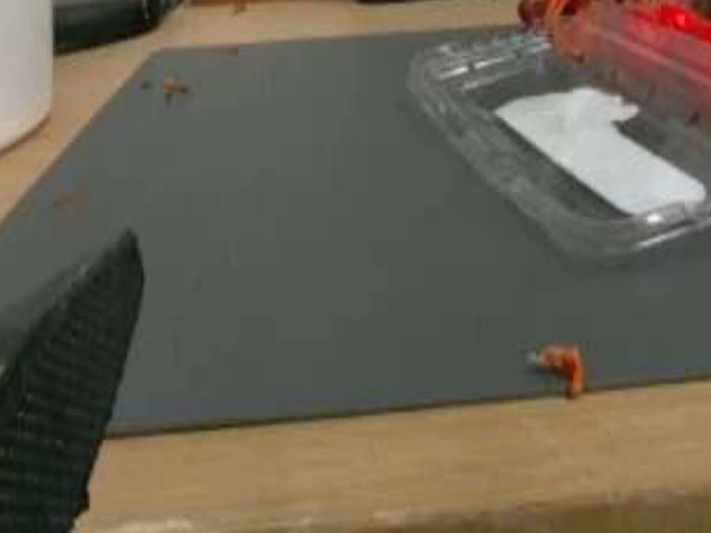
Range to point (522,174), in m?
Maybe 0.287 metres.
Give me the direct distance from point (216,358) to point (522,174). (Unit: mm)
It's about 135 millimetres.
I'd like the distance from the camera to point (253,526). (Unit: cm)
16.2 centimetres from the camera.
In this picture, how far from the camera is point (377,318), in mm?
I'd say 221 millimetres.
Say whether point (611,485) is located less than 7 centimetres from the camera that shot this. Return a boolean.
False
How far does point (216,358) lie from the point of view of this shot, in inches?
Looks like 8.3 inches.
